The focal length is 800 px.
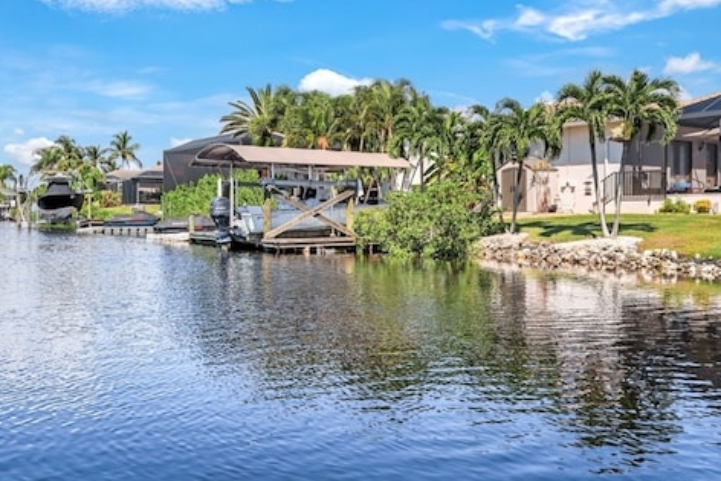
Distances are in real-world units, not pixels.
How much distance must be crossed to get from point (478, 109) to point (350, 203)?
8.83 meters

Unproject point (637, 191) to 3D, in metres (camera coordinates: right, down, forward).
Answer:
(16.63, -2.95, 48.48)

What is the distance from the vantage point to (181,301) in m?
23.4

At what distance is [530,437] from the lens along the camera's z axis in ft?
34.6

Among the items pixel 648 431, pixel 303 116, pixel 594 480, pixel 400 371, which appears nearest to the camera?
pixel 594 480

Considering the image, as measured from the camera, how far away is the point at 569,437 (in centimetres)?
1060

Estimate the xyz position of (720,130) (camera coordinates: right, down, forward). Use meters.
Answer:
(19.59, -6.01, 44.09)

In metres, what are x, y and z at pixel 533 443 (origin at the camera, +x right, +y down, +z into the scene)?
(2.20, 2.57, 10.29)

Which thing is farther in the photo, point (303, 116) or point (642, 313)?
point (303, 116)

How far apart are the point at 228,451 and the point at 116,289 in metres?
17.8

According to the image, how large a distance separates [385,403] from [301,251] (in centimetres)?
3173

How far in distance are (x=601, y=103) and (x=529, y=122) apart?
4912 mm

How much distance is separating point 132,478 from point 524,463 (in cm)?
453

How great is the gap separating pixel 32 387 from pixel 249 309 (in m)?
9.43

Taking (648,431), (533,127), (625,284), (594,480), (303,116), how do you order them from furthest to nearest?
(303,116)
(533,127)
(625,284)
(648,431)
(594,480)

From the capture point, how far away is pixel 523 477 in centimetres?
912

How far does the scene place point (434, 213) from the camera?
40.8 meters

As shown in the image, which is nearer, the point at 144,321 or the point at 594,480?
the point at 594,480

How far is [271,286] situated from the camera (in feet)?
89.9

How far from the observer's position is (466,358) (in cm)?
1526

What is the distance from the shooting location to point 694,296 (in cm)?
2487

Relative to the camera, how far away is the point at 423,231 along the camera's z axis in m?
40.8

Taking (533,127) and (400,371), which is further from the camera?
(533,127)
